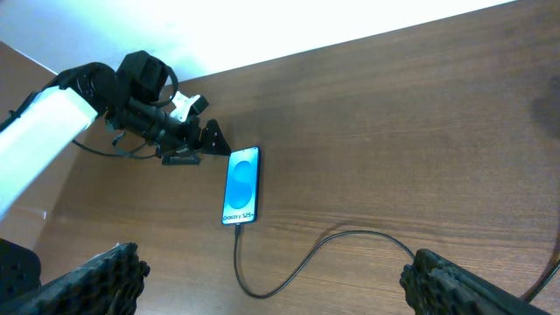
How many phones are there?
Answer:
One phone
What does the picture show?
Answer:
A black robotic hand on a white arm is next to a phone with a blue screen and a dark cable on a brown wooden surface.
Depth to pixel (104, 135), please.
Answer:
Around 910 mm
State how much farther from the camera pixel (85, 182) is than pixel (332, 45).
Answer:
Around 202 mm
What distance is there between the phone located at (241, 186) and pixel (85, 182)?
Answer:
Around 571 mm
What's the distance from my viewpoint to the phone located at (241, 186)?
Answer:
Around 563 mm
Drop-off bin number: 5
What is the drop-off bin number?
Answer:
Bin 5
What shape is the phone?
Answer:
It is a flat rectangle.
